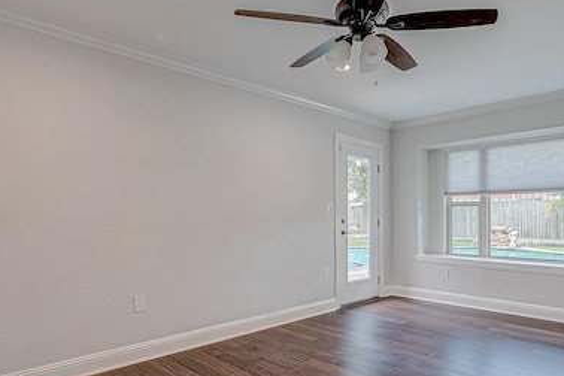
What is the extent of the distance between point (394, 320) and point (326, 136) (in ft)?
7.40

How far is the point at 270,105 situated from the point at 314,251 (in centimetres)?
172

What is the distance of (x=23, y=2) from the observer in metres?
2.66

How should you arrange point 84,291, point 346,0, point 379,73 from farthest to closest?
point 379,73
point 84,291
point 346,0

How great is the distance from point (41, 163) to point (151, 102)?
0.97 meters

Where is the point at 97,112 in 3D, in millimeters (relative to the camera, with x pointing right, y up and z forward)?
(-1386, 565, 3152)

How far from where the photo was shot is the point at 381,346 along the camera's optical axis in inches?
134

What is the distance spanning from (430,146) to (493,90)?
4.28ft

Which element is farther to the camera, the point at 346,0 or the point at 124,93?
the point at 124,93

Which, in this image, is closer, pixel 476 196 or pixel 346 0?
pixel 346 0

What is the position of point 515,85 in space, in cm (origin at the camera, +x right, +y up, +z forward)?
(240, 104, 397)

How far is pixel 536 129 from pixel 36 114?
4.73 m

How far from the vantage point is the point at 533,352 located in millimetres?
3157

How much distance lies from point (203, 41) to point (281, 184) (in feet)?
5.60

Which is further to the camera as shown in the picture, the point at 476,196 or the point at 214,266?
the point at 476,196

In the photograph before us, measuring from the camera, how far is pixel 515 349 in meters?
3.23

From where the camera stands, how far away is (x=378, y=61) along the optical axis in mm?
2306

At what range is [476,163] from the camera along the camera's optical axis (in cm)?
508

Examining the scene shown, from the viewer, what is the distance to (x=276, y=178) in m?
4.28

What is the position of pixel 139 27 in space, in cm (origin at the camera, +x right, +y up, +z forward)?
(-100, 113, 296)

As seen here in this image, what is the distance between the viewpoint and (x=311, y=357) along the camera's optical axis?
3.21 metres

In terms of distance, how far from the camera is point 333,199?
483 centimetres

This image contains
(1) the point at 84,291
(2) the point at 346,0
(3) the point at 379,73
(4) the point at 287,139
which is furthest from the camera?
(4) the point at 287,139
